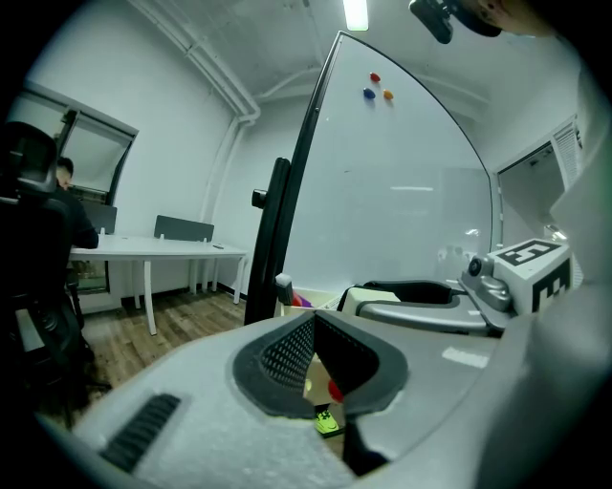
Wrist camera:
Out of the surface at (226,166) and the surface at (387,124), which one is the farther away? the surface at (226,166)
Out of the surface at (227,238) and the surface at (279,359), which one is the farther away? the surface at (227,238)
Out of the surface at (349,233) and the surface at (261,131), which one is the farther away? the surface at (261,131)
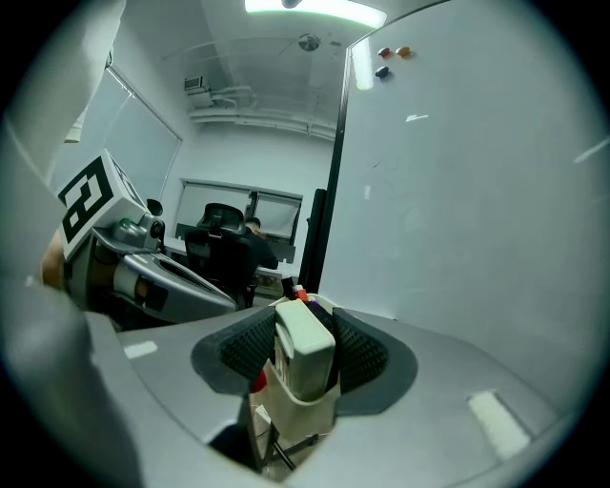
Out of the surface at (305,310) and the surface at (254,224), which one is the farther away? the surface at (254,224)
Out of the surface at (426,158) and the surface at (183,196), which one is the farther away? the surface at (183,196)
Out of the surface at (280,239) and the surface at (278,260), which one is the farther away? the surface at (280,239)
